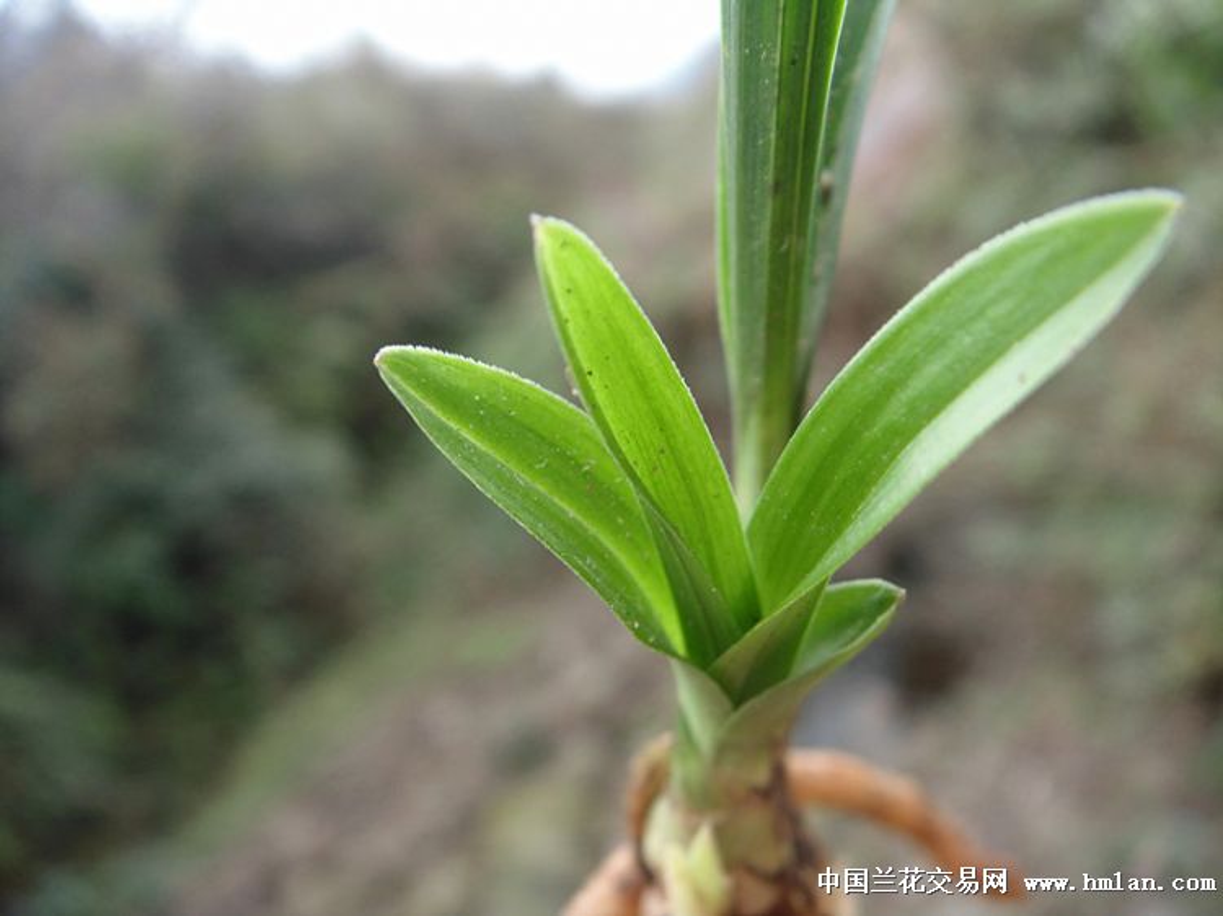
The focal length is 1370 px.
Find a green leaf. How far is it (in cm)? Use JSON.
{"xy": [646, 411], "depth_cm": 9.1}
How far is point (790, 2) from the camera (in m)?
0.088
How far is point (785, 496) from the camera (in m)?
0.095
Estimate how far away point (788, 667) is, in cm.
9.9
